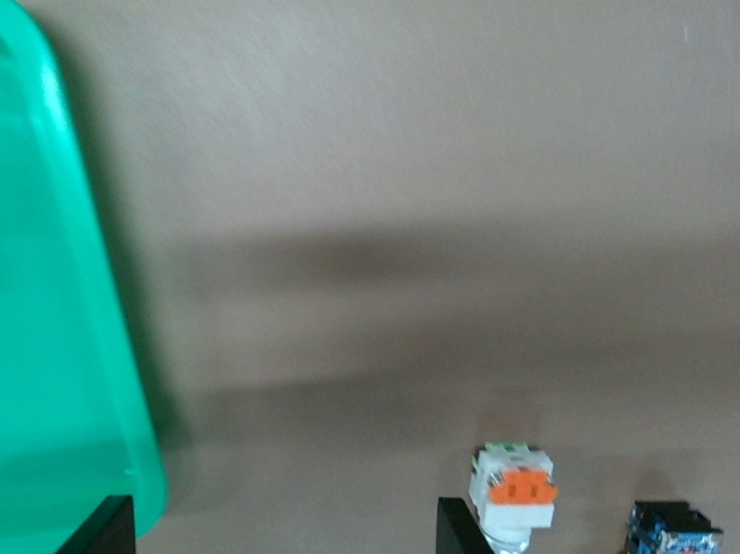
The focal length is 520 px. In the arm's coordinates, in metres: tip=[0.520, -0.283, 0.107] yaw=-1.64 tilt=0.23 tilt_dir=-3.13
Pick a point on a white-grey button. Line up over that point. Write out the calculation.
White-grey button: pixel (513, 492)
Spot straight below the gripper: (295, 367)
Gap right in the picture ≈ 0.112 m
Gap up in the picture ≈ -0.062 m
Picture right, in the arm's axes = (cos(yaw), sin(yaw)) = (cos(-1.64), sin(-1.64)) = (-0.069, -0.998)
Picture up, in the arm's axes = (-sin(yaw), cos(yaw)) = (0.998, -0.069)
Move = gap right × picture right + gap up × picture up = 0.112 × (-0.069, -0.998) + (-0.062) × (0.998, -0.069) = (-0.070, -0.107) m
Goal = tip + move = (0.520, -0.283) + (-0.070, -0.107) = (0.450, -0.390) m
Distance to move = √((-0.070)² + (-0.107)²) = 0.128 m
Lined up to begin with (within 0.02 m)? 0.128 ≥ 0.02, so no
